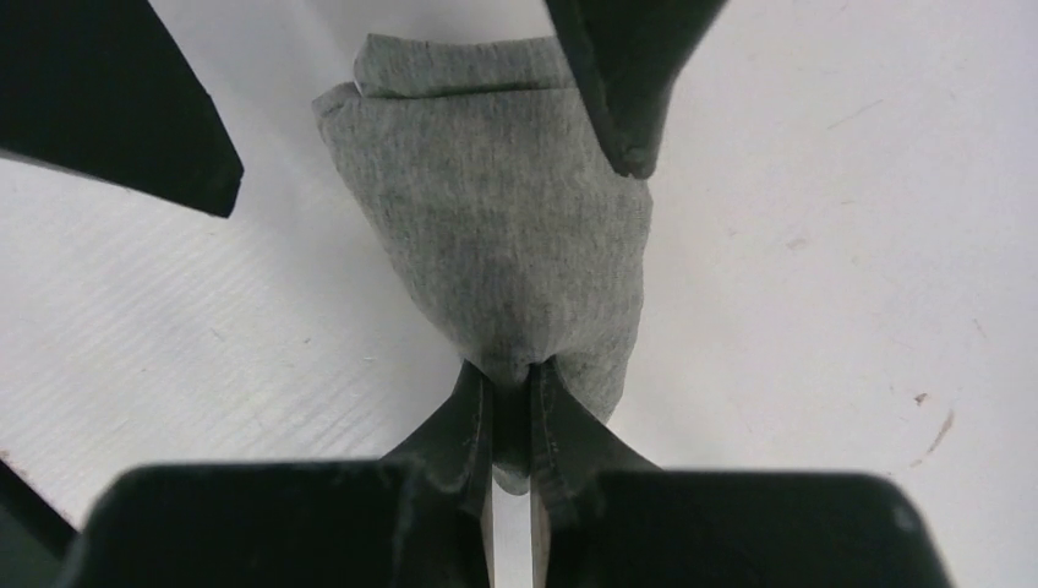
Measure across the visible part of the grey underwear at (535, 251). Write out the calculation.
Actual size ≈ 10.8 cm
Endpoints: (401, 39), (623, 388)
Size in the image = √((623 - 401)² + (388 - 39)²) = 414 px
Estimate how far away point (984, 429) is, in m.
0.20
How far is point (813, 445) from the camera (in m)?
0.19
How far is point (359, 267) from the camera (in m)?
0.16
